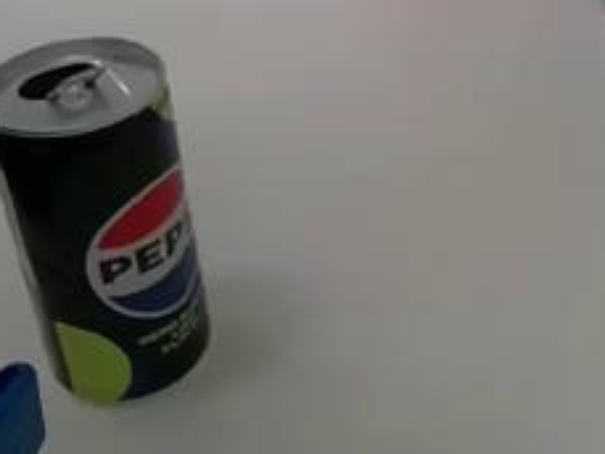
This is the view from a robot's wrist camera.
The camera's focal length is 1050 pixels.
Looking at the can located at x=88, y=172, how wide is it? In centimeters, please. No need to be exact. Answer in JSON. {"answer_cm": 5}
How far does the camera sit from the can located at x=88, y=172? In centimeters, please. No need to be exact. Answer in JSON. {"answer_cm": 28}
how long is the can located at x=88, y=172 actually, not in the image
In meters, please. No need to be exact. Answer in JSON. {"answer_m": 0.11}
